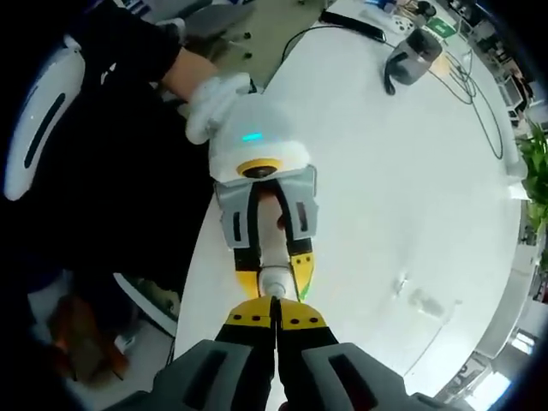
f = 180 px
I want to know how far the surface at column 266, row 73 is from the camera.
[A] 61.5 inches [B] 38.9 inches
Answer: B
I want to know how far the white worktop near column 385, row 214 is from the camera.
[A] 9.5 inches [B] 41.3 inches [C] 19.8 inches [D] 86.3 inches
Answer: A
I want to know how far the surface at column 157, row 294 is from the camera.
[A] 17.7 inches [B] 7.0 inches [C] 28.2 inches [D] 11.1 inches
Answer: D
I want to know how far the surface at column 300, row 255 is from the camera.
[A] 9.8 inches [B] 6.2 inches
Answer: B
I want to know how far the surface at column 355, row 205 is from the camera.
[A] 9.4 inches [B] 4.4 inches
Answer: A
